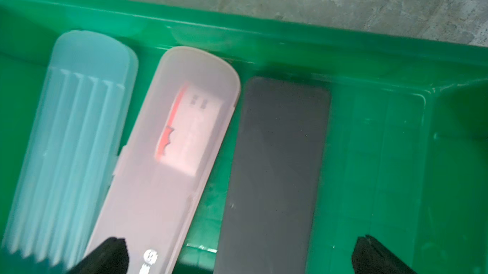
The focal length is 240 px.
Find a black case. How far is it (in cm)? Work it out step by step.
Location: (280, 162)
Edges: (225, 201), (313, 216)
Span in the image = √((313 - 225)² + (216 - 201)²) = 89 px
Real span ≈ 6.9 cm
Depth = focal length · real span / span in the image = 240 · 6.9 / 89 = 18.6 cm
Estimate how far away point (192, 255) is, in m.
0.218
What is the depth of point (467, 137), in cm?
16.6
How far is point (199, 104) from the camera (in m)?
0.204
